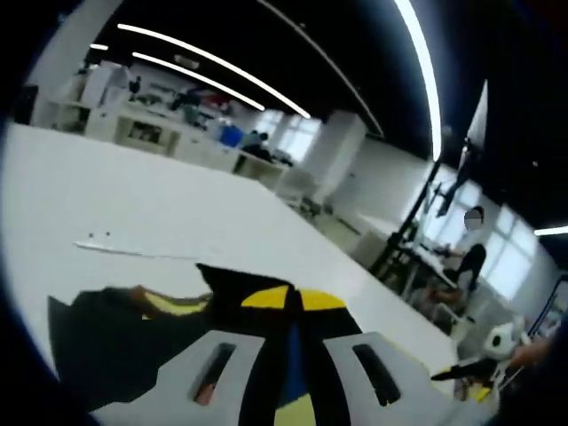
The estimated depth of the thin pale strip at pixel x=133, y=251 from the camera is 0.20 m.
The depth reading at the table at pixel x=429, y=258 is 0.58 m.
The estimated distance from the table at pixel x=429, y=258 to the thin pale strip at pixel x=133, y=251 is 0.87 m.
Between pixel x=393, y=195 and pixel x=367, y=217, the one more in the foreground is pixel x=367, y=217.
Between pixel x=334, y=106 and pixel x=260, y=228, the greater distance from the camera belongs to pixel x=334, y=106.
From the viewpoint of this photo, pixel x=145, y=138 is 2.99 m away.
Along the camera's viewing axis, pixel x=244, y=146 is 2.57 m out.
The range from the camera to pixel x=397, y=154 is 4.03 m.
